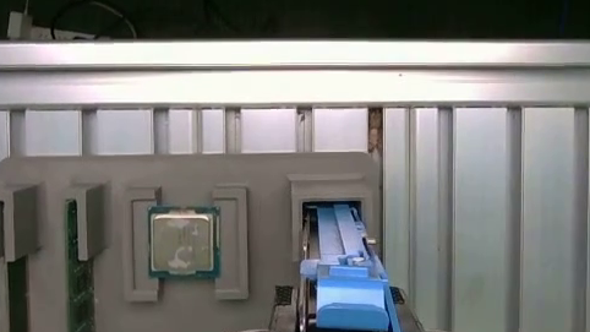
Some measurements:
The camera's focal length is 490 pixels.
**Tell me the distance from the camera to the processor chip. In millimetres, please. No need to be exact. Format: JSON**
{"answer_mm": 247}

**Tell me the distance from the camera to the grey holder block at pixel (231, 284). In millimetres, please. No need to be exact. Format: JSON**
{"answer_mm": 253}

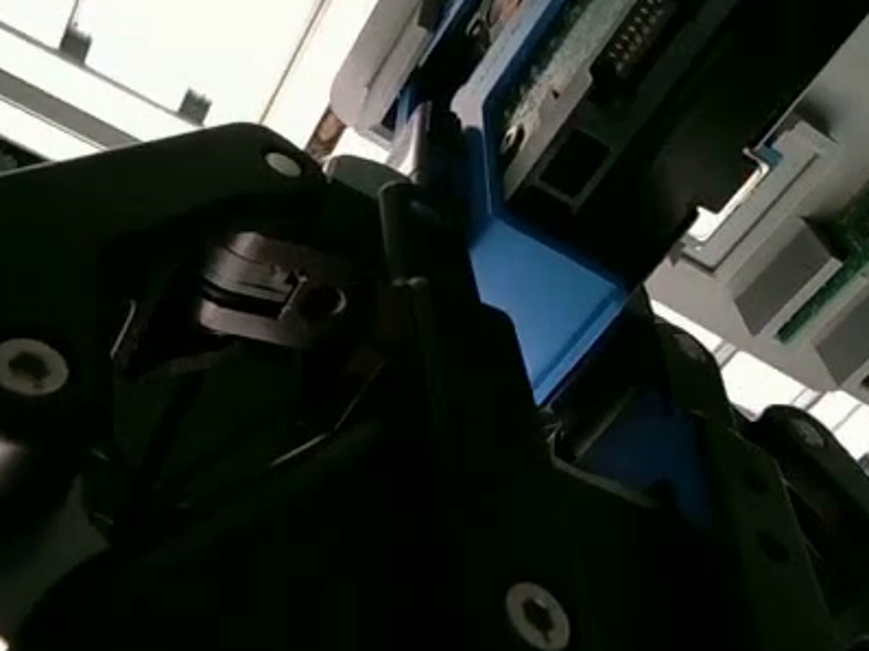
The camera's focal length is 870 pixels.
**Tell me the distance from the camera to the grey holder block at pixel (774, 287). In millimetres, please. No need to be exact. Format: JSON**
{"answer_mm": 272}

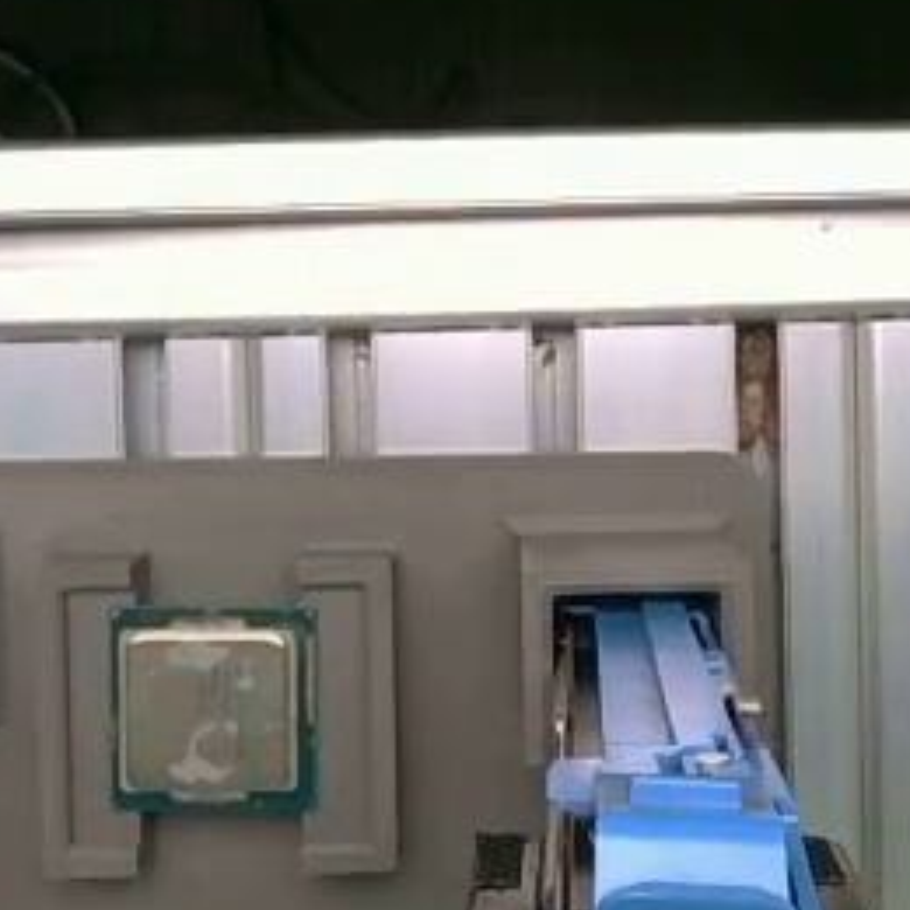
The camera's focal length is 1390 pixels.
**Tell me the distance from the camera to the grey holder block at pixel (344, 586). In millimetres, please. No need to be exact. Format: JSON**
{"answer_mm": 252}

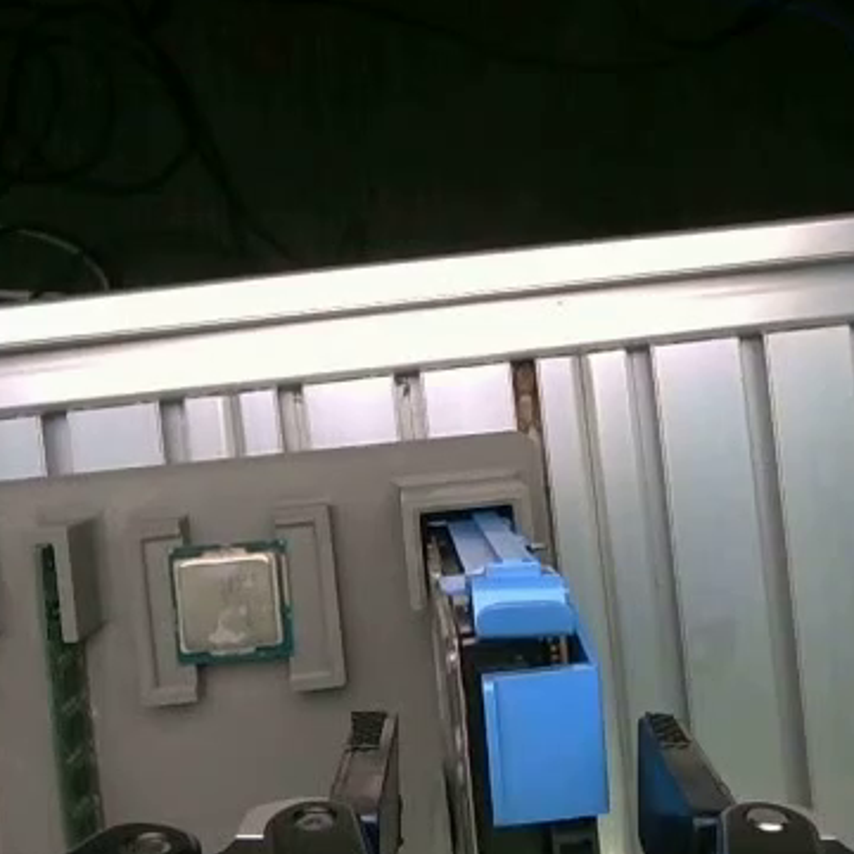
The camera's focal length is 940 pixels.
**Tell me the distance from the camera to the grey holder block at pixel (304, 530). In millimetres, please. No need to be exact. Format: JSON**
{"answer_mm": 302}

